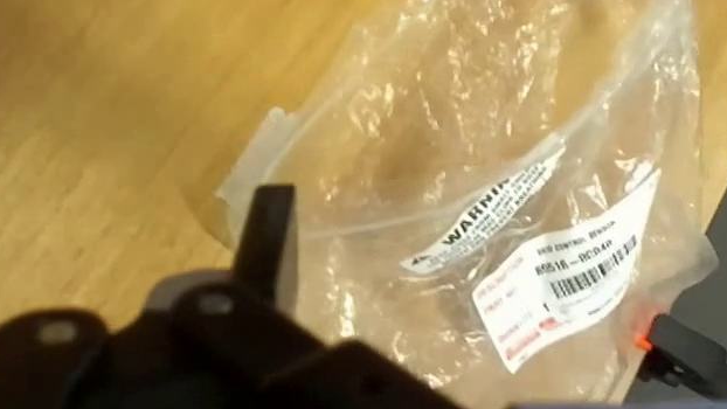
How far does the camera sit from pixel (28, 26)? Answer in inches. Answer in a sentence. It's 10.4 inches away.
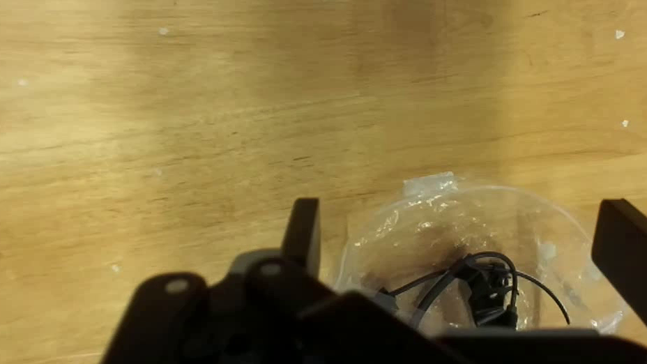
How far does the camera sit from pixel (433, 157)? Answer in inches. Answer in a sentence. It's 15.1 inches away.
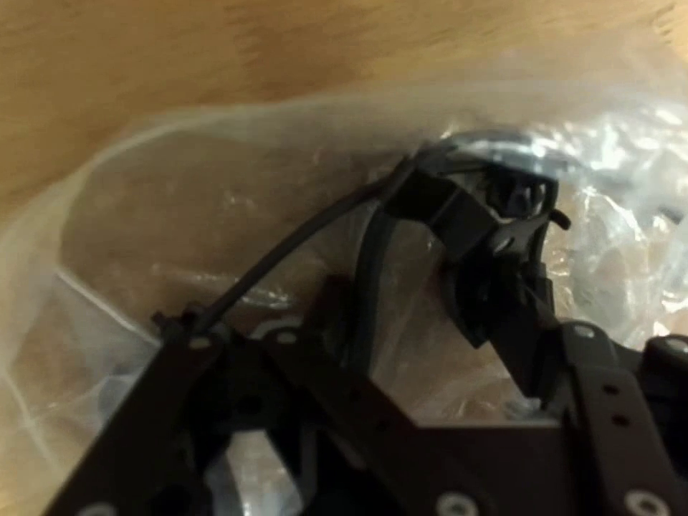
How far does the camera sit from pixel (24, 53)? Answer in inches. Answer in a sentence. It's 5.0 inches away.
